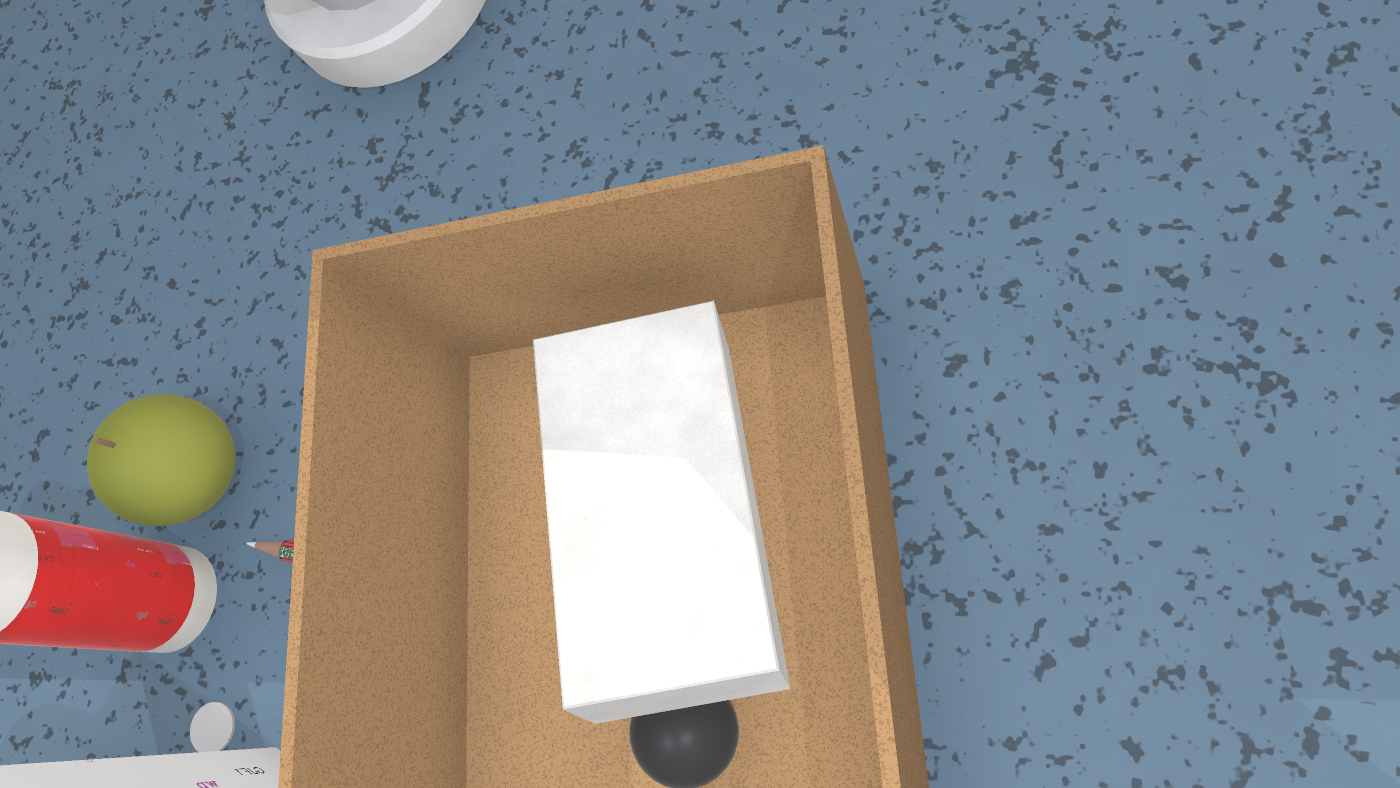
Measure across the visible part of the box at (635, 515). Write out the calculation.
Real size ≈ 7.7 cm
Endpoints: (548, 531), (754, 494)
Apparent size = √((754 - 548)² + (531 - 494)²) = 209 px
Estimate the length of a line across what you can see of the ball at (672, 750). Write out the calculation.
Real size ≈ 4.0 cm
Endpoints: (635, 757), (738, 739)
Apparent size = √((738 - 635)² + (757 - 739)²) = 105 px
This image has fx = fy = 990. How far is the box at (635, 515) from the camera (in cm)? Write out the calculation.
Depth = focal length × real size / apparent size = 990 × 7.7 / 209 = 36.5 cm
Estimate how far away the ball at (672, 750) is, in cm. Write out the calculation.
Depth = focal length × real size / apparent size = 990 × 4.0 / 105 = 37.7 cm
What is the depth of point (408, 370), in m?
0.429
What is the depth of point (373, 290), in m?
0.409
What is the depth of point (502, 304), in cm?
43.1
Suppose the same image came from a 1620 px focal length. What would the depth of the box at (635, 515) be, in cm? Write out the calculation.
Depth = focal length × real size / apparent size = 1620 × 7.7 / 209 = 59.7 cm
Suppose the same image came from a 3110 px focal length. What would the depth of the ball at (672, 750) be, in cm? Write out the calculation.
Depth = focal length × real size / apparent size = 3110 × 4.0 / 105 = 118.5 cm
